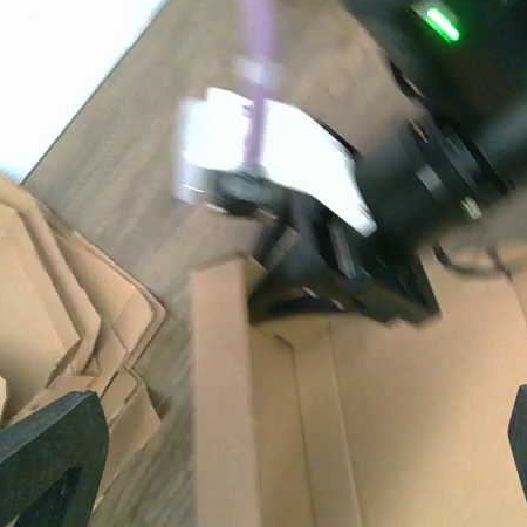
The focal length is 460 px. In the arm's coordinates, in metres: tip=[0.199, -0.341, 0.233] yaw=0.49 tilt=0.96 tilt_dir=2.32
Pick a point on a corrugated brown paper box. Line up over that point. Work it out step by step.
Corrugated brown paper box: at (343, 421)
Spot straight below the gripper: (435, 461)
Error right in the picture ≈ -0.058 m
Error up in the picture ≈ 0.027 m
Picture right, in the arm's axes = (cos(yaw), sin(yaw)) = (cos(0.49), sin(0.49)) = (0.882, 0.471)
Picture up, in the arm's axes = (-sin(yaw), cos(yaw)) = (-0.471, 0.882)
Move = error right × picture right + error up × picture up = -0.058 × (0.882, 0.471) + 0.027 × (-0.471, 0.882) = (-0.064, -0.004) m
Goal = tip + move = (0.199, -0.341) + (-0.064, -0.004) = (0.135, -0.345) m
Distance to move = √((-0.064)² + (-0.004)²) = 0.064 m
Lined up already (within 0.02 m)? 0.064 ≥ 0.02, so no
